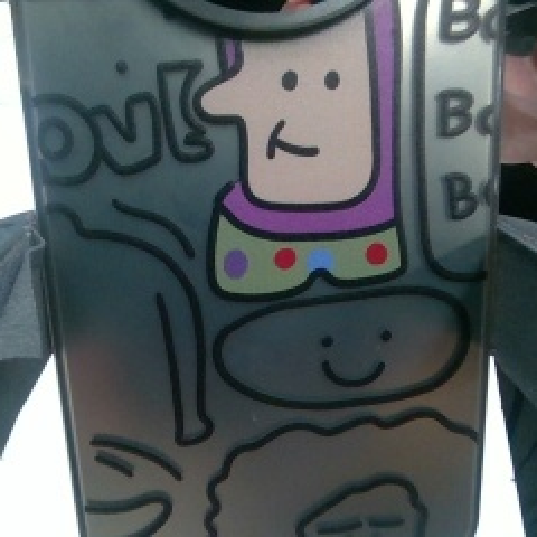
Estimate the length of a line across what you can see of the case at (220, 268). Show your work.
Physical size ~ 7.1 cm
Edge pixels: (48, 268), (486, 268)
Size in pixels = 486 - 48 = 438 px
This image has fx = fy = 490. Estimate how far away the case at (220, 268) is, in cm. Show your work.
Distance from the camera = focal length * physical size / size in pixels = 490 * 7.1 / 438 = 7.9 cm
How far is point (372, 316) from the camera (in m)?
0.08
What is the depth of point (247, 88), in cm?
7.1
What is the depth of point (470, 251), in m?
0.08
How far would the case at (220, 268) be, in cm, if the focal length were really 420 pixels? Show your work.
Distance from the camera = focal length * physical size / size in pixels = 420 * 7.1 / 438 = 6.8 cm
